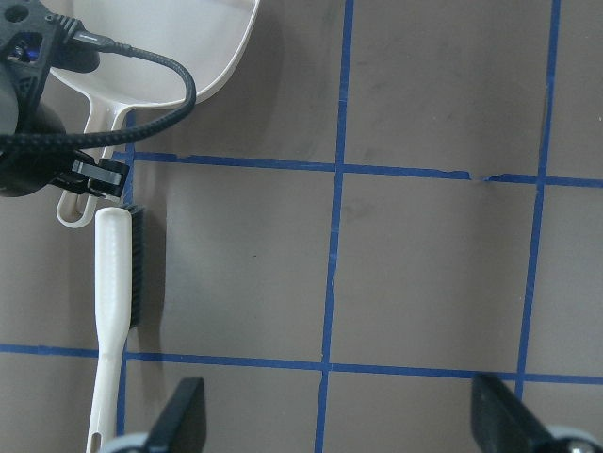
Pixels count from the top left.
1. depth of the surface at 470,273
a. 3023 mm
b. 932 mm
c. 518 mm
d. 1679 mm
c
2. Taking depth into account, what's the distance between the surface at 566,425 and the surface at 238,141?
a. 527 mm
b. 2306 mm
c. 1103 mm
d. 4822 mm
a
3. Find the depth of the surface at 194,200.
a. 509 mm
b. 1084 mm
a
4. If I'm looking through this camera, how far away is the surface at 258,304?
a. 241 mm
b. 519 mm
b
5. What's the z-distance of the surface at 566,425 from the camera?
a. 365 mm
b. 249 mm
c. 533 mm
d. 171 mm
c
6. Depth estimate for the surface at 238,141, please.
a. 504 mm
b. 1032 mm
a
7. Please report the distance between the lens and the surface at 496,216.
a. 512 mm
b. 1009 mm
a
